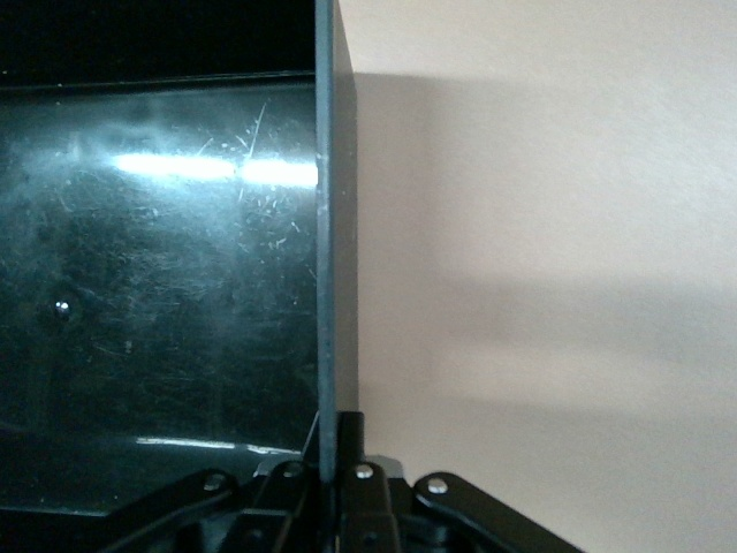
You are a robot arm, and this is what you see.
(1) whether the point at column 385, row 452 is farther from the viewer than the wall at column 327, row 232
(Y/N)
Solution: Y.
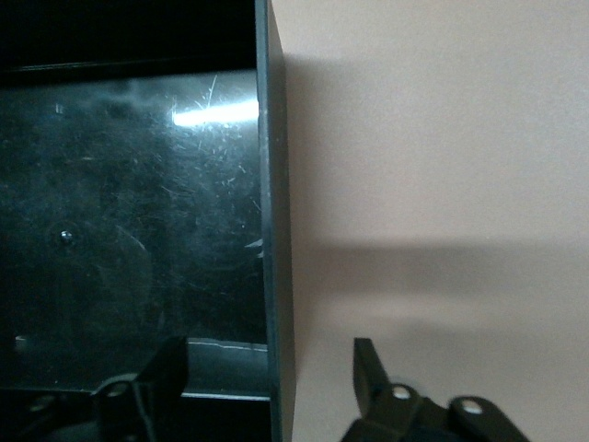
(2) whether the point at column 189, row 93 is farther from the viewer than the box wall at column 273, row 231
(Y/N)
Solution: Y.
